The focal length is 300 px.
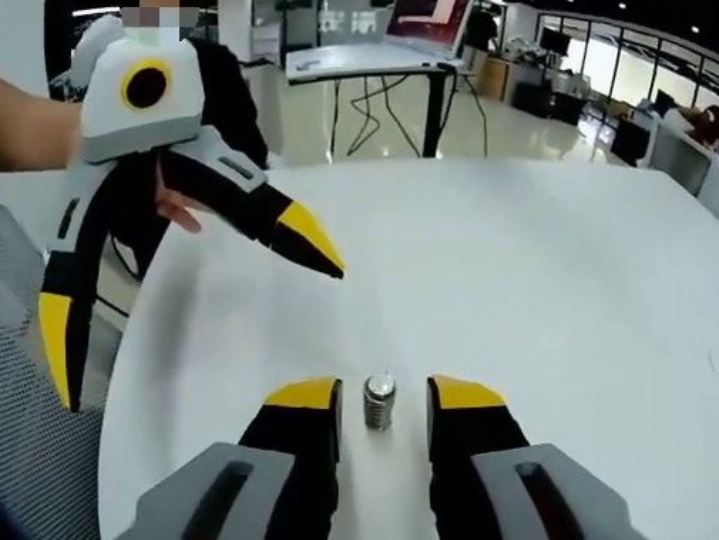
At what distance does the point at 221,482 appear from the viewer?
49 mm

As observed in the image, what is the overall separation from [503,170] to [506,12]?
17.879ft

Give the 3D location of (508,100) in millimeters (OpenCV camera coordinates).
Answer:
(2331, -2634, 3757)

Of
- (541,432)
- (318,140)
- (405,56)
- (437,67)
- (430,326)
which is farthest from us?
(318,140)

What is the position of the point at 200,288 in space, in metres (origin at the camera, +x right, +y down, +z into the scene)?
(-0.149, 0.019, 0.254)

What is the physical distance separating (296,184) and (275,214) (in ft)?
0.819

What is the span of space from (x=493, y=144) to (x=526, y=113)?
208.0cm

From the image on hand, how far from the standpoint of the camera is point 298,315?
0.234m

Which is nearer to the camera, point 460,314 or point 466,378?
point 466,378

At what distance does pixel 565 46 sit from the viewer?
2636mm

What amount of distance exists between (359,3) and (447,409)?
5.605 meters

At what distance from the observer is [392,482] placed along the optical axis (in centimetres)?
14.2

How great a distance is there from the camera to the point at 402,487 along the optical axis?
5.49 inches

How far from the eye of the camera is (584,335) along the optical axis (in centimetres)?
20.4

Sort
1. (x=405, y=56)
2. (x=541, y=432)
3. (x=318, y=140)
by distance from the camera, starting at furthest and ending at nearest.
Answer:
(x=318, y=140)
(x=405, y=56)
(x=541, y=432)

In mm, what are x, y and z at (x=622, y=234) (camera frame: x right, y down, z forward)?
(378, -44, 309)

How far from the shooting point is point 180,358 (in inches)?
7.87

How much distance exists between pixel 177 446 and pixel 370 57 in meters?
0.543

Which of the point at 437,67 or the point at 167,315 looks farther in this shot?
the point at 437,67

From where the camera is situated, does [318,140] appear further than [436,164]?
Yes

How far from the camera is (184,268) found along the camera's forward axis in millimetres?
273

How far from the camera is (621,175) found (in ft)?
1.524

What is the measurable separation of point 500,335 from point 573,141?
4126 mm
